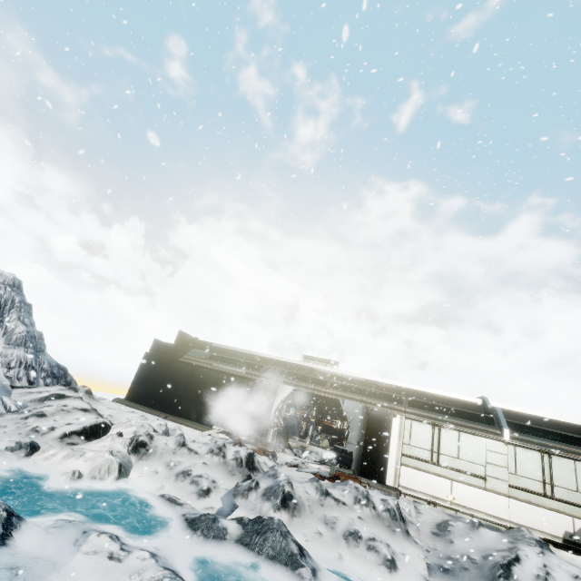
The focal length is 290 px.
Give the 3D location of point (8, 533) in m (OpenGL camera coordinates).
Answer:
(-4.37, -3.76, -4.50)

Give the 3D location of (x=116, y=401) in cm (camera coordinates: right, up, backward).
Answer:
(-921, -589, -1538)

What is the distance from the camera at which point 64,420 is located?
32.0ft

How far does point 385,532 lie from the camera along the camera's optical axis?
25.9 ft

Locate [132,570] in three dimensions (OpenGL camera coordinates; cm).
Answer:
(-243, -432, -448)

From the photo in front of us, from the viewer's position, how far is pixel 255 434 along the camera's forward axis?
44.0 feet

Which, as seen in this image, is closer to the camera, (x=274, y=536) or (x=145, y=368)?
(x=274, y=536)

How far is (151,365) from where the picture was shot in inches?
656

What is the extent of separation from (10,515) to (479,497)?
1340cm

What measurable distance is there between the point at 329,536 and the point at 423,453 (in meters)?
6.00

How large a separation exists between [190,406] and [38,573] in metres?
11.3

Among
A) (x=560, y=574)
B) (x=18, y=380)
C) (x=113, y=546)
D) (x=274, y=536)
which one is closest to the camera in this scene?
(x=113, y=546)

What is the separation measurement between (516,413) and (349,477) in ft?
29.2

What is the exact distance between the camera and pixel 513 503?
1025 cm

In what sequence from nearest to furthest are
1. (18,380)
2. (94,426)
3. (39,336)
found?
(94,426) < (18,380) < (39,336)

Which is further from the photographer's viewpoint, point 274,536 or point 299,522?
point 299,522

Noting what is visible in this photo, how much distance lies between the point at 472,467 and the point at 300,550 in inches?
320

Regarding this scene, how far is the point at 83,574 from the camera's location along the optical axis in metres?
4.25

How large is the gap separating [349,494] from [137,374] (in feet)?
43.3

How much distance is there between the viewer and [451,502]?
10695mm

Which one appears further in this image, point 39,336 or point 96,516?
point 39,336

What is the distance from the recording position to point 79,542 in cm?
484

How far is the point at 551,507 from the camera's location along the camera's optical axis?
996 centimetres
